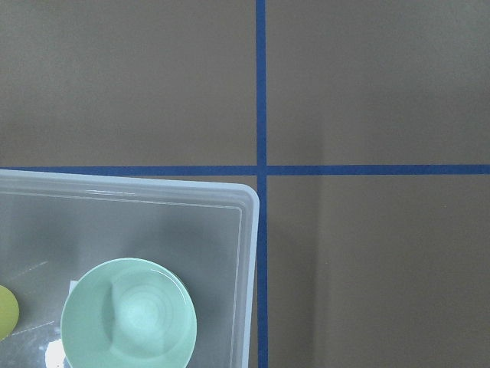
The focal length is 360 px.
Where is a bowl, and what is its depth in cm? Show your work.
Location: (128, 314)
Endpoints: (62, 312), (195, 312)
Size in the image = 195 - 62 = 133 px
Real size ≈ 11.8 cm
Depth = focal length · real size / size in the image = 360 · 11.8 / 133 = 31.9 cm
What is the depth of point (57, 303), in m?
0.358
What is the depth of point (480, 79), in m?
0.361
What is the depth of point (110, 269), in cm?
34.3
